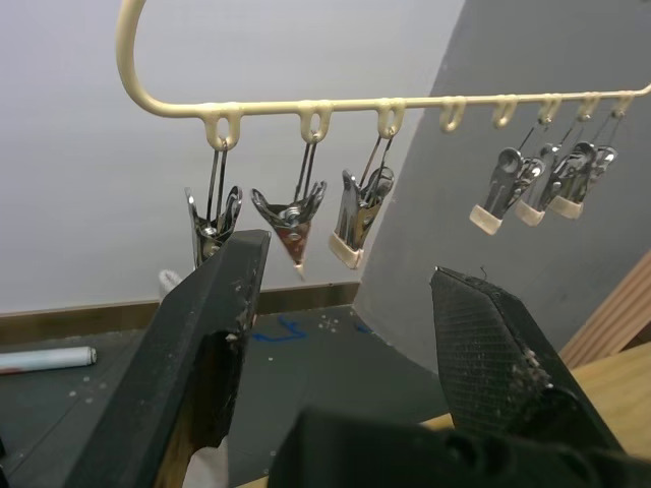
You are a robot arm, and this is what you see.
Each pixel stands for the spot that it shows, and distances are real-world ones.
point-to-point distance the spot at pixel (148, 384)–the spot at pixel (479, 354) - 0.06 m
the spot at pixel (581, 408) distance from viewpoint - 0.06 m
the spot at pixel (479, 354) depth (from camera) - 0.08 m
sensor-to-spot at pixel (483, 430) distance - 0.07 m
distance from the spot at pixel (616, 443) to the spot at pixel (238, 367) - 0.06 m
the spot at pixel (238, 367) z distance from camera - 0.07 m
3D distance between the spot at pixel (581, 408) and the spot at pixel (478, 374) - 0.02 m
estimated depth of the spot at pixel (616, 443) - 0.06 m
